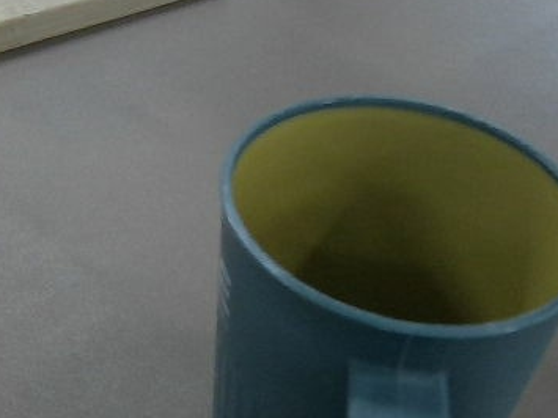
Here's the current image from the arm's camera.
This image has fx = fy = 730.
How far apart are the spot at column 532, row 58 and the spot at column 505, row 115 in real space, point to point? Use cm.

Close to 8 centimetres.

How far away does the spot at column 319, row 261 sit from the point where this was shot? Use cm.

23 centimetres or so.

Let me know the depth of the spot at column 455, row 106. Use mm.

About 388 millimetres.

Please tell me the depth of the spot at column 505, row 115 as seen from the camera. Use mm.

Looks like 386 millimetres.

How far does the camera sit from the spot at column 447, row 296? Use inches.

I'd estimate 9 inches.

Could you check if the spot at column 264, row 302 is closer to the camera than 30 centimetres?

yes

